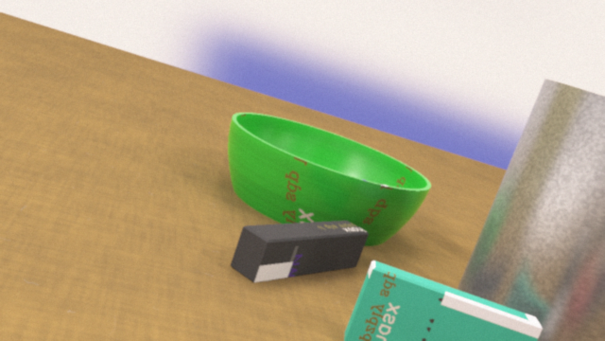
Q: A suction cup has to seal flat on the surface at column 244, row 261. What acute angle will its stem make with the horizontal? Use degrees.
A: 0°
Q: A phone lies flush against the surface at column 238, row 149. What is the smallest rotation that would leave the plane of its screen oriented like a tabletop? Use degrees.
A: 78°
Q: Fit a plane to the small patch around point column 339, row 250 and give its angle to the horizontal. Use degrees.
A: 90°
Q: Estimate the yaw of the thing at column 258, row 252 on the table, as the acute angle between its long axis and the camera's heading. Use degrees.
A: 36°
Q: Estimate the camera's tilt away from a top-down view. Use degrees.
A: 78°
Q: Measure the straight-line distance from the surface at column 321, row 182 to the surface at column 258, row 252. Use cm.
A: 7.5 centimeters
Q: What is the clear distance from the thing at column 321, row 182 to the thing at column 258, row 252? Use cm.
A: 1.1 centimeters
